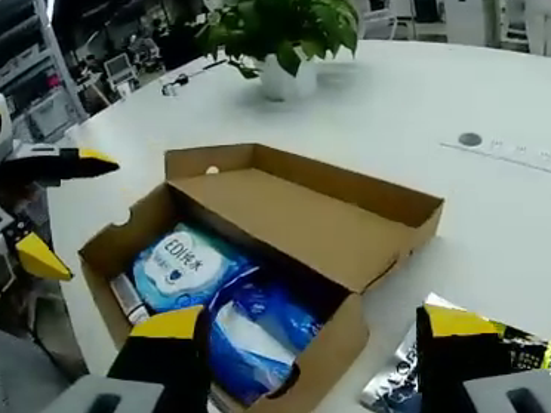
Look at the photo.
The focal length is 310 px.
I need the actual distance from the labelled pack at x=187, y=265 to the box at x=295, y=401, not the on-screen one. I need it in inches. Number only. 7
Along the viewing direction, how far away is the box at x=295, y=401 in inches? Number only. 7
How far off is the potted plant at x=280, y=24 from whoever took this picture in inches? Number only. 22
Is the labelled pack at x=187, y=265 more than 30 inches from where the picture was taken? No
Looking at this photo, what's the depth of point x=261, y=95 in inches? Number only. 32
